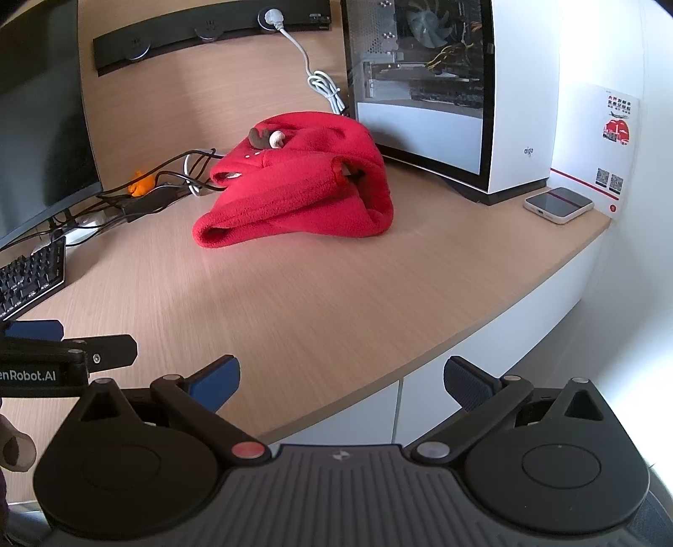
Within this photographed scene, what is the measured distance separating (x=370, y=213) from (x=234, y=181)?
0.176 m

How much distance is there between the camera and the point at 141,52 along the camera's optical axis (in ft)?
1.147

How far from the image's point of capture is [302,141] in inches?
14.97

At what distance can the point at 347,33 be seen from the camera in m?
0.462

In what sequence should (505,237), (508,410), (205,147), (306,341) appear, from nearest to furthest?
(508,410)
(306,341)
(505,237)
(205,147)

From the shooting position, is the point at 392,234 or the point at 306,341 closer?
the point at 306,341

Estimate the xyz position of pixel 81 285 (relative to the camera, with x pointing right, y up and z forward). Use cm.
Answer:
(-34.3, -0.2, 31.3)

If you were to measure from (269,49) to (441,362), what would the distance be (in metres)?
0.622

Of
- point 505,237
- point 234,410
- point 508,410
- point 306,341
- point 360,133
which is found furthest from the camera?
point 360,133

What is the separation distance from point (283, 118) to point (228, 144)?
176mm

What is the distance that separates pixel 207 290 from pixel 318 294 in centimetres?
11.0

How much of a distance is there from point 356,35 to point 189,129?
362 mm

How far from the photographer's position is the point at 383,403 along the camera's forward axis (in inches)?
8.27

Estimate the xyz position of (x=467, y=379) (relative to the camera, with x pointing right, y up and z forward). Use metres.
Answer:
(0.045, -0.033, 0.102)

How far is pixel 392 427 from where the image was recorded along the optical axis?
239mm

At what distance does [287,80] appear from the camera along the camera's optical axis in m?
0.539

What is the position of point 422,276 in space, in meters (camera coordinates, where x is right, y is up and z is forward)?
(0.073, 0.008, 0.277)

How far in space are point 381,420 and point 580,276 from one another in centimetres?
36.4

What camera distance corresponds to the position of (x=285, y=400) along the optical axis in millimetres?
185

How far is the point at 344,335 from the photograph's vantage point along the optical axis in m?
0.227

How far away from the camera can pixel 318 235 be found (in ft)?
1.145

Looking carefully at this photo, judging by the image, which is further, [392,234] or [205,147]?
[205,147]

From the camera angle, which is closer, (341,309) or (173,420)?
(173,420)
